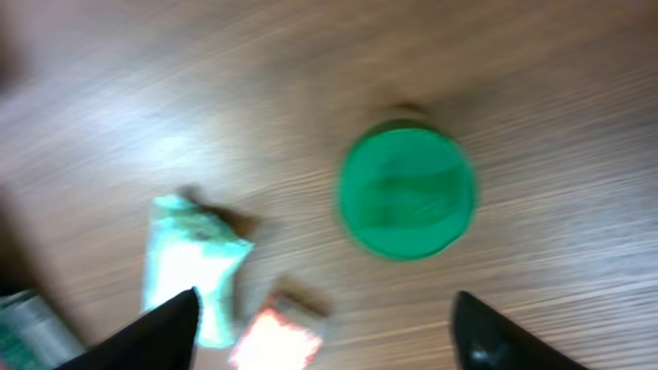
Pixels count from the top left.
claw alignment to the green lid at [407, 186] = 3.7 cm right, then 0.7 cm up
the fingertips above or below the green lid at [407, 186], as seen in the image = below
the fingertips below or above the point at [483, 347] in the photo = above
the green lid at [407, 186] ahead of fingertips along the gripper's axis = 6.6 cm
